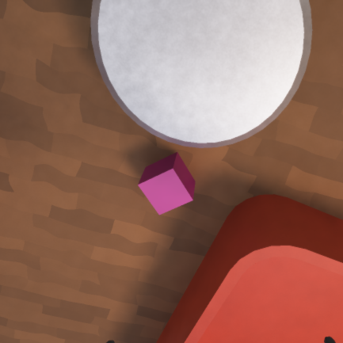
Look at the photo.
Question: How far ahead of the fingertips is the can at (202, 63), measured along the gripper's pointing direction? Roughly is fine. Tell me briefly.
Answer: About 58 millimeters along the axis.

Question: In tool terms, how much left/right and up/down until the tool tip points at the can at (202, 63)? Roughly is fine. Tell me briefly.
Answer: 6 millimeters left and 86 millimeters up, then it's aligned.

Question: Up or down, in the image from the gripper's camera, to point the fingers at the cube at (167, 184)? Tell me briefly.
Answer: Move up in the image.

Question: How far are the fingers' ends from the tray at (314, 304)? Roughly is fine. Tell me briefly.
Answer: The tray at (314, 304) is 142 millimeters away.

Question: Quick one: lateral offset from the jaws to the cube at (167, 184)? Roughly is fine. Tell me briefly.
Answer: It comes to 26 millimeters left.

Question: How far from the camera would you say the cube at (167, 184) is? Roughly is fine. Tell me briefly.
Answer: Looks like 171 millimeters.

